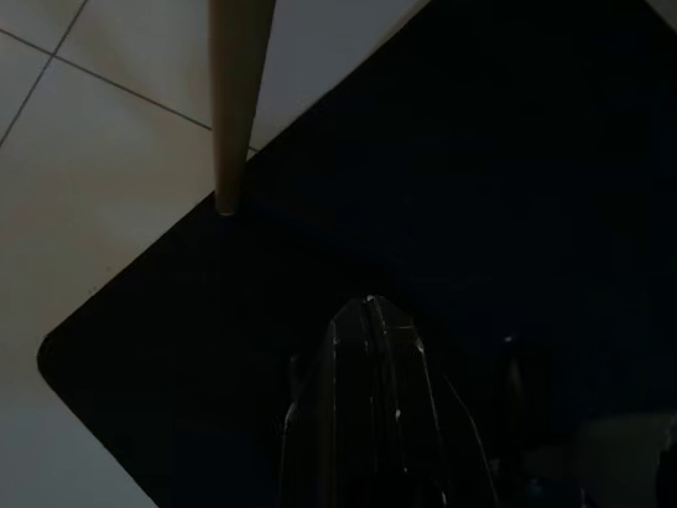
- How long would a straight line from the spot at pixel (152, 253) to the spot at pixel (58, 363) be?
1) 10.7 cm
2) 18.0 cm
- 2) 18.0 cm
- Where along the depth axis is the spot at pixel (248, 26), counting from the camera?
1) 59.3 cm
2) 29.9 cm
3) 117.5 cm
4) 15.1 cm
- 2) 29.9 cm
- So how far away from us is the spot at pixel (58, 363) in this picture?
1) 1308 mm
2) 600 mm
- 2) 600 mm
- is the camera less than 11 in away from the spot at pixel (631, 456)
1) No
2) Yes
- 1) No
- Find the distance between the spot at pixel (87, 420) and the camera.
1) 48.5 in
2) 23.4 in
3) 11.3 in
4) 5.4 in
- 2) 23.4 in
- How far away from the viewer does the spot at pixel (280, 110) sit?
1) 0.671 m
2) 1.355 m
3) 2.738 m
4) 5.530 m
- 1) 0.671 m
